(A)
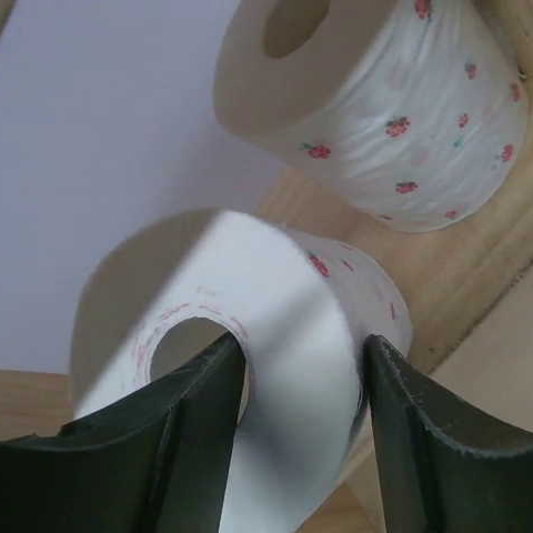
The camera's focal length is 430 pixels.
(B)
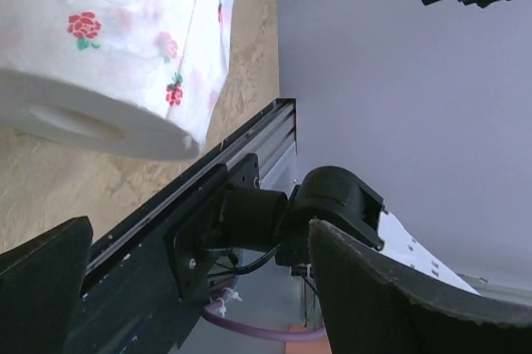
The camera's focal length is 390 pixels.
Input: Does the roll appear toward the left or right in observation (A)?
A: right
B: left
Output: A
